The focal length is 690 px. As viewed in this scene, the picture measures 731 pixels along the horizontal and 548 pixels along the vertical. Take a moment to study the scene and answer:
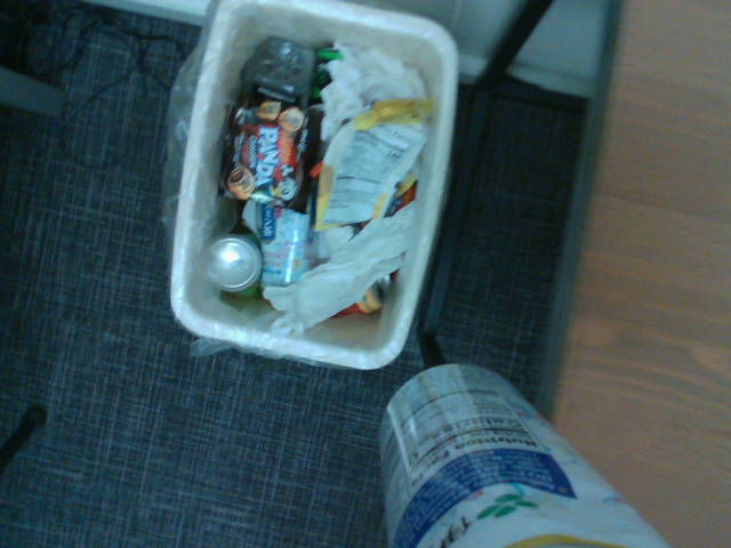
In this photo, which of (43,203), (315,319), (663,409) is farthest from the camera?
(43,203)

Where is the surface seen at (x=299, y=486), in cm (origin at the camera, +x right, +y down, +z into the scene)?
(-9.7, 31.4, 103.2)

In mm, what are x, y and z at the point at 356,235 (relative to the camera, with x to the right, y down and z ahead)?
(-8, -40, 691)

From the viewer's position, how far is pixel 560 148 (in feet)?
3.295

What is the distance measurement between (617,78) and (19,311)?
93.1cm

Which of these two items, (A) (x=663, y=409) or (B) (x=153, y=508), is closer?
(A) (x=663, y=409)

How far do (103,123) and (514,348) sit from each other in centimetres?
68.0

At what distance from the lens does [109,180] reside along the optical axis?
3.299 feet

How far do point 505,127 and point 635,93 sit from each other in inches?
26.16

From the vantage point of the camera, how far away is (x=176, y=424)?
1.023 m

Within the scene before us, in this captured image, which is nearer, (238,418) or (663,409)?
(663,409)

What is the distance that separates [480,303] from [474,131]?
0.812 ft

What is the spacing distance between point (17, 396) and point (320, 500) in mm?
471

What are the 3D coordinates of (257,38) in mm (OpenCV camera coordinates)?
(-100, -220, 644)

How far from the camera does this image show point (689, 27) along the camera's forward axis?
0.350 meters

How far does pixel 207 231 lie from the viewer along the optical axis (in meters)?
0.629

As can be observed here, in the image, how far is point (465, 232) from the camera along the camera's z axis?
39.71 inches

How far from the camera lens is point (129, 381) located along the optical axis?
1.020 m

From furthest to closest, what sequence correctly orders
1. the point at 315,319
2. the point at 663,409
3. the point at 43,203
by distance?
1. the point at 43,203
2. the point at 315,319
3. the point at 663,409

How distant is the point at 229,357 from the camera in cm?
101.5

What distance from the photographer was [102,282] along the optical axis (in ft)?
3.324

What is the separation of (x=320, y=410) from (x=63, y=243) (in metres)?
0.445

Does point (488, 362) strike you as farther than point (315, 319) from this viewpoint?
Yes
